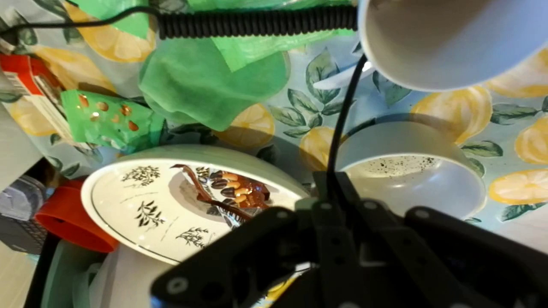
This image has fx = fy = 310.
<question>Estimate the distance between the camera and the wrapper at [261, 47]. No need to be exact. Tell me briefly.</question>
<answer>It's roughly 0.24 m from the lens.</answer>
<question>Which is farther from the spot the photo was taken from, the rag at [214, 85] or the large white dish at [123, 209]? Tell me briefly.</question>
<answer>The large white dish lies farther out.</answer>
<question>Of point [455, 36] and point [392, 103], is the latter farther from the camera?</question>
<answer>yes</answer>
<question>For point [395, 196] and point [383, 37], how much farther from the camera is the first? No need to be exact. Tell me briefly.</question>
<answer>0.20 m, approximately.</answer>
